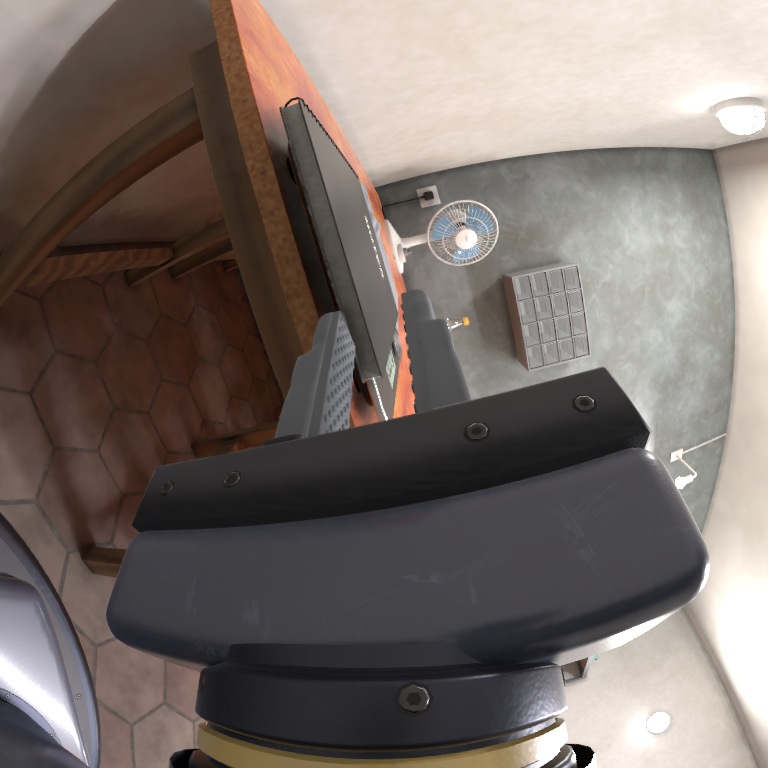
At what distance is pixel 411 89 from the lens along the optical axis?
1.769ft

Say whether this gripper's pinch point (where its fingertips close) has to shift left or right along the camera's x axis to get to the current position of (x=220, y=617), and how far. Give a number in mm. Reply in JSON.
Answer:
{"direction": "left", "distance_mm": 23}

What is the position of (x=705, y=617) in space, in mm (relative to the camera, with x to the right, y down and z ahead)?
(2645, 1921, 1664)

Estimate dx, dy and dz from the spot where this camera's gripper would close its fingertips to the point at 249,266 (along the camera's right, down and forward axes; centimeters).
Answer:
(-10.5, -6.7, 11.2)

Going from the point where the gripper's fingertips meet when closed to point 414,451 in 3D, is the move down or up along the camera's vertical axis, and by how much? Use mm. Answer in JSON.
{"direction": "down", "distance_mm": 39}

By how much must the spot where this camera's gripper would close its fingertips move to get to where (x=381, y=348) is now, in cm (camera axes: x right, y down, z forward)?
(0.2, 0.8, 4.2)

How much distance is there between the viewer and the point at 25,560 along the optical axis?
25.1 cm

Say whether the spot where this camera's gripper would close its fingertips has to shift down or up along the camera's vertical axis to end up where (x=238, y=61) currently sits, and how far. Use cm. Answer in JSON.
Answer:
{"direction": "up", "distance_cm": 17.0}

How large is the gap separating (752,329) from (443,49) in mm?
2120

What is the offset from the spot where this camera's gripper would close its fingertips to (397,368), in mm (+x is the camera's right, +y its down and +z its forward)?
(16, 12, 197)

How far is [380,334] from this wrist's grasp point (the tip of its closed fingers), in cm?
5.1

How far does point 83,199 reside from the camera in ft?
0.894

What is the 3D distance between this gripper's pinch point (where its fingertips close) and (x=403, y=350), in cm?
52.0

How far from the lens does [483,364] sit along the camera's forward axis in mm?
1592

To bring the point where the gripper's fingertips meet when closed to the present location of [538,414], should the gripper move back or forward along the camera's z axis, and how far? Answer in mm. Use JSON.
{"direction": "back", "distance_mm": 94}

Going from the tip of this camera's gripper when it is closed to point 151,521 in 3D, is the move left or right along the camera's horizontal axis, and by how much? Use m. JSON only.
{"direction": "left", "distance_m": 0.050}

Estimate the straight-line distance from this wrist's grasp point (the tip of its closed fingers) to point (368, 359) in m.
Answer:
0.029

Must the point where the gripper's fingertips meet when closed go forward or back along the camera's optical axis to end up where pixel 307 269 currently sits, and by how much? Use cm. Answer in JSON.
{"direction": "forward", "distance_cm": 4.2}

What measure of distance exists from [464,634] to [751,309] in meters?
2.351

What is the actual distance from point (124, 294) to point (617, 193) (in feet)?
6.442
